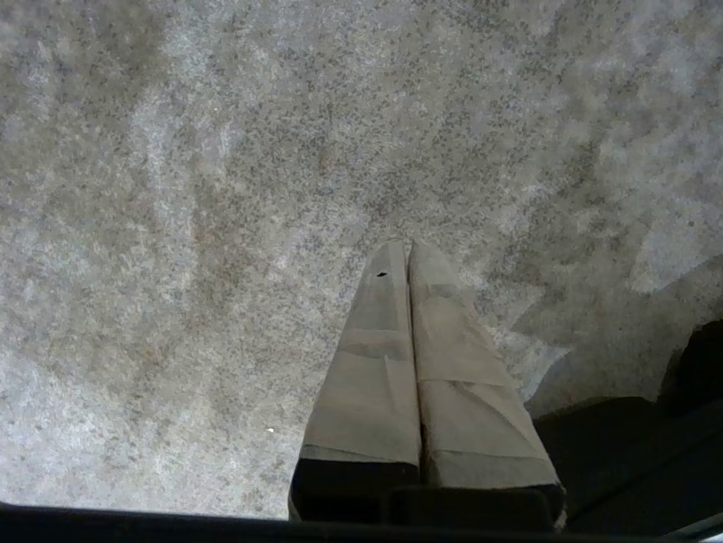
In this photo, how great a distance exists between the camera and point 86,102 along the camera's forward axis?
0.434 metres

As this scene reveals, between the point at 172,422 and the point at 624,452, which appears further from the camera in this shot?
the point at 172,422

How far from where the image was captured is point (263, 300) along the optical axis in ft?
1.607

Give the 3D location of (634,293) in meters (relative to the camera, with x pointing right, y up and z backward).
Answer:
(0.265, -0.022, -0.475)

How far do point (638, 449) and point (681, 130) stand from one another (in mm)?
277

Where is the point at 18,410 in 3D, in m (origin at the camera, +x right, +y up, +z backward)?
(-0.391, -0.158, -0.549)

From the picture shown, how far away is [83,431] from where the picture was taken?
55.3 centimetres

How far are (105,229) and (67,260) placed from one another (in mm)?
55

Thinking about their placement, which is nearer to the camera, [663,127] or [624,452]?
[624,452]

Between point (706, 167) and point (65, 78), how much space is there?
1.876 ft

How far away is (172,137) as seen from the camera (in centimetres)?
44.2

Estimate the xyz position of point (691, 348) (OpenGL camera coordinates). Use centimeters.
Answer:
(32.4, -7.6, -47.8)

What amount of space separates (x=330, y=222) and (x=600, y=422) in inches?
12.40

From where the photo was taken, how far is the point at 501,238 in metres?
0.462

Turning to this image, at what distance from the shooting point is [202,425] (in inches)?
21.32

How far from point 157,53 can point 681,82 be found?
446mm

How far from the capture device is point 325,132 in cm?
43.6

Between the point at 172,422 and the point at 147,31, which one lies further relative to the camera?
the point at 172,422

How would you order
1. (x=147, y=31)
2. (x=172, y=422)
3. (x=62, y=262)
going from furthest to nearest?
(x=172, y=422) → (x=62, y=262) → (x=147, y=31)

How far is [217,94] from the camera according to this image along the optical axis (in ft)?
1.405

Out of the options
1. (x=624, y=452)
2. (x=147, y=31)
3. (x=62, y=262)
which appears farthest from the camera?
(x=62, y=262)

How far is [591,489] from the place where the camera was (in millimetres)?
325

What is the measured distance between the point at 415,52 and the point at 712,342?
0.376 meters
